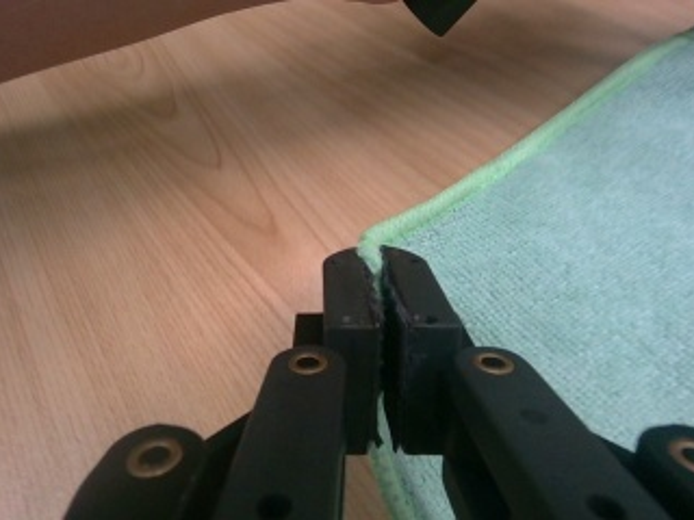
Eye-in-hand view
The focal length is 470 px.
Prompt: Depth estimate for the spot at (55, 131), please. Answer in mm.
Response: Roughly 191 mm

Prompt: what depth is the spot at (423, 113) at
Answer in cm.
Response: Roughly 18.5 cm

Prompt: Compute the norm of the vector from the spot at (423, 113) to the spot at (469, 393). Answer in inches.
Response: Roughly 5.6 in

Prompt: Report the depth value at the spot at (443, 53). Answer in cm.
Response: Roughly 20.8 cm

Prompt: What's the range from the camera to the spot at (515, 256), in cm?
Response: Roughly 14.3 cm

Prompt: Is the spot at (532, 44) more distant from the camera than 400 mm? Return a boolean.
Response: False

